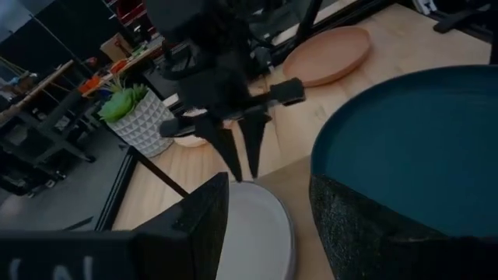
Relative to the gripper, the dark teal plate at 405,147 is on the right.
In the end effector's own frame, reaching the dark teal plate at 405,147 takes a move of 13.4 cm to the right, 2.9 cm down and 12.3 cm forward.
